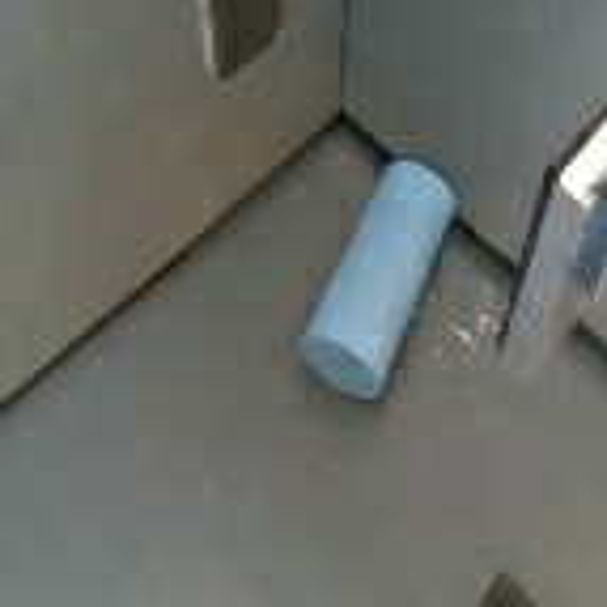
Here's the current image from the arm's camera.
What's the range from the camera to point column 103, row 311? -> 0.342 metres.
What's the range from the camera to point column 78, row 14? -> 0.330 metres.
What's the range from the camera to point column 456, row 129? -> 0.367 metres.
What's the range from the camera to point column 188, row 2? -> 0.356 metres.
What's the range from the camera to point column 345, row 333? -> 0.308 metres.
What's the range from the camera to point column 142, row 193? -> 0.349 metres.
